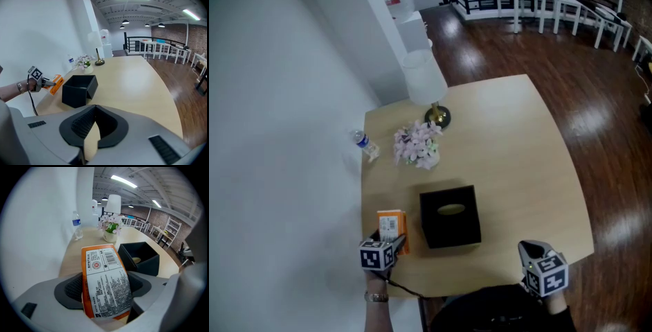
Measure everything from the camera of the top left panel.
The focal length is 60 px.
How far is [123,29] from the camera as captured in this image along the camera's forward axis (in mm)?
3691

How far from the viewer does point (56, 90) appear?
0.328 m

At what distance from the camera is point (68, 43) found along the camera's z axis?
0.625m

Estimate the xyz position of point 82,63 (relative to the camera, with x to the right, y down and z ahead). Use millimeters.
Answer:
(-186, -170, 453)

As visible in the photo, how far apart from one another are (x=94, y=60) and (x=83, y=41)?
0.554 meters

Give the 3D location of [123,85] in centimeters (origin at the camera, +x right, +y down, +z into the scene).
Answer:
(12.9, 2.3, 37.0)

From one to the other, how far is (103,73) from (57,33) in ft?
2.543

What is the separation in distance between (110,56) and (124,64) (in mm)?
1329

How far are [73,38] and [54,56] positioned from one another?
0.479m

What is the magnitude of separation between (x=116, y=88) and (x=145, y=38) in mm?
4876

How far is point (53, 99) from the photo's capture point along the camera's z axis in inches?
14.10

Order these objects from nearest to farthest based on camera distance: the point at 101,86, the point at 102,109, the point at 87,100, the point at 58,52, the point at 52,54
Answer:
1. the point at 102,109
2. the point at 87,100
3. the point at 101,86
4. the point at 52,54
5. the point at 58,52

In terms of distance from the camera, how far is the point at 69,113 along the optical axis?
0.069m

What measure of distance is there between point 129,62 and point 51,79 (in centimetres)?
75.2

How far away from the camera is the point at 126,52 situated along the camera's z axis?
3333mm

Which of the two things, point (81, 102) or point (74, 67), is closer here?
point (81, 102)

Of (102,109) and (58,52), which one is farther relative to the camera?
(58,52)

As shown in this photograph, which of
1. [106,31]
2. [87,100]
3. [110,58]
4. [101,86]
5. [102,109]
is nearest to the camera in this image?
[102,109]

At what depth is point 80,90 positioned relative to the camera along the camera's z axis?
0.281 metres

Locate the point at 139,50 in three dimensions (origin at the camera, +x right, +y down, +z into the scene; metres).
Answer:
(2.089, -1.756, 2.682)

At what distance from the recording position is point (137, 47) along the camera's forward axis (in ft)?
10.131

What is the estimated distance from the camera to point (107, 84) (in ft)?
1.323
